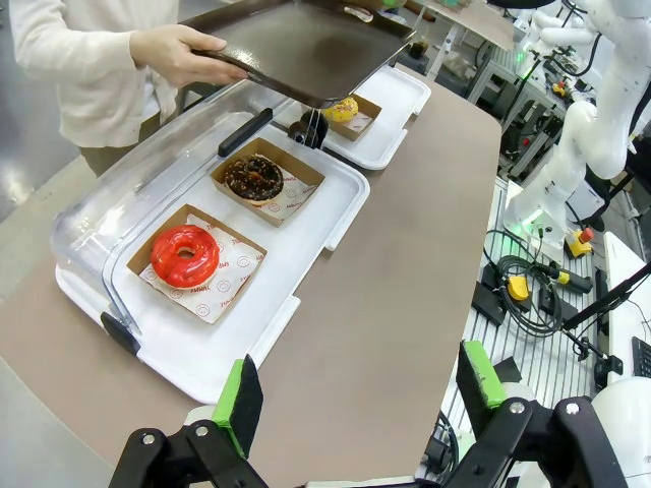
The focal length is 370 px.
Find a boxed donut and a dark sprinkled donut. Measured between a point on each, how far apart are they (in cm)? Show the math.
Boxed donut: at (290, 185), depth ≈ 60.0 cm
Dark sprinkled donut: at (254, 177), depth ≈ 56.1 cm
Gap in the image plane ≈ 5.3 cm
Depth gap = 60.0 - 56.1 = 3.9 cm
Total distance = sqrt(gap in the image plane^2 + depth gap^2) = sqrt(5.3^2 + 3.9^2) = 6.6 cm
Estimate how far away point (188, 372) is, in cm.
40.0
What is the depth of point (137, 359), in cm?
39.8
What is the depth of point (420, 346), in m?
0.52
